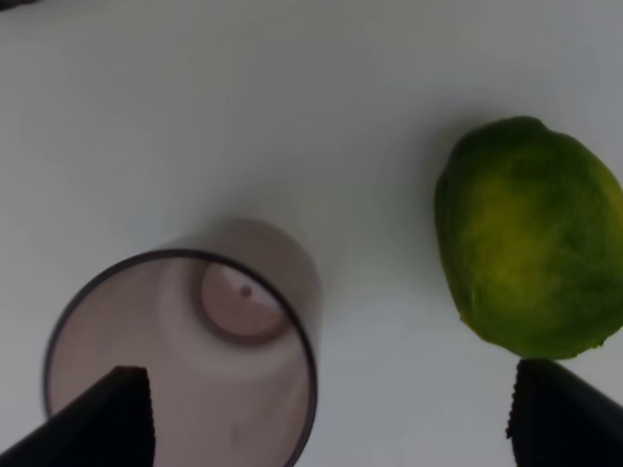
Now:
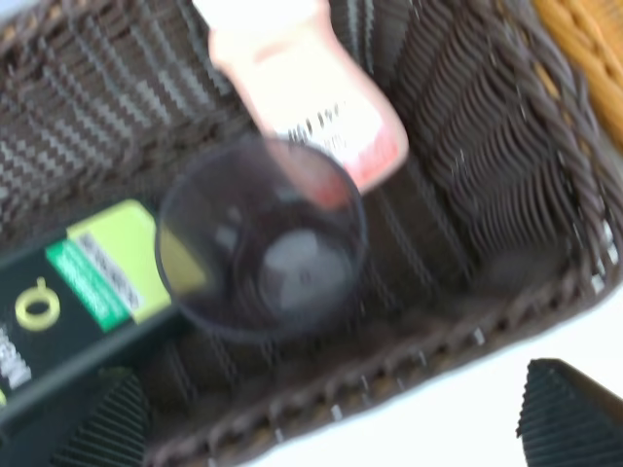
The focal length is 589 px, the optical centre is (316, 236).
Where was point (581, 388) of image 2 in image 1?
on the gripper
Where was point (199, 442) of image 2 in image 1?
out of view
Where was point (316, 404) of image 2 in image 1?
out of view
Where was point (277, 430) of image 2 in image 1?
out of view
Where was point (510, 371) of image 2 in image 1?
out of view
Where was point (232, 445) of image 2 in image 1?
out of view
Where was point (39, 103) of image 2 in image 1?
out of view
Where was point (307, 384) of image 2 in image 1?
out of view
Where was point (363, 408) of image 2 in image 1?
out of view
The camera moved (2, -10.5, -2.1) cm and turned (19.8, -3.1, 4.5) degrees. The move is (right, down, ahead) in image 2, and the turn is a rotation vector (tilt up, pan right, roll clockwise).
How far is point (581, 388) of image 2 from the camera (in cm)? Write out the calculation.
In image 1: it moves with the camera, so can't triangulate
Depth: about 10.3 cm
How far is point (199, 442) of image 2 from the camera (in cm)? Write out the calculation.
In image 1: out of view, so can't triangulate
Depth: about 16.5 cm
